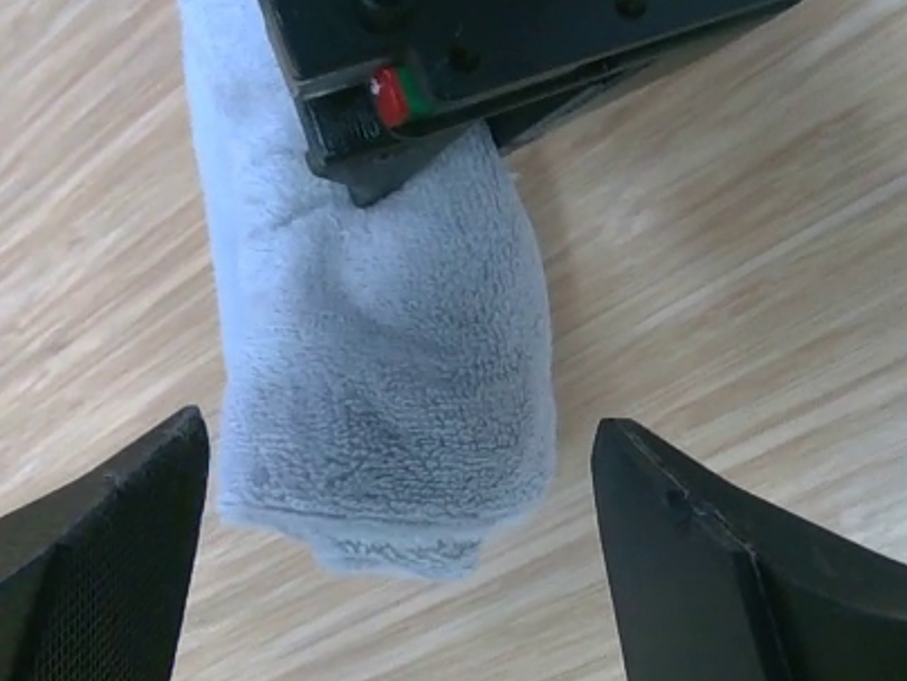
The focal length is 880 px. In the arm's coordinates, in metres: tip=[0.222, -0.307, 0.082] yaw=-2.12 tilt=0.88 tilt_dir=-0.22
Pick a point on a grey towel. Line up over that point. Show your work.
Grey towel: pixel (389, 412)
Spot straight below the gripper: (444, 424)
Error right in the picture ≈ -0.010 m
Error up in the picture ≈ 0.002 m
Picture right, in the arm's axes = (cos(yaw), sin(yaw)) = (cos(-2.12), sin(-2.12)) = (-0.522, -0.853)
Picture up, in the arm's axes = (-sin(yaw), cos(yaw)) = (0.853, -0.522)
Move = error right × picture right + error up × picture up = -0.010 × (-0.522, -0.853) + 0.002 × (0.853, -0.522) = (0.007, 0.007) m
New position = tip + move = (0.222, -0.307) + (0.007, 0.007) = (0.229, -0.300) m
Distance to move = √(0.007² + 0.007²) = 0.010 m
Lined up to begin with (within 0.02 m)? 0.010 < 0.02, so yes
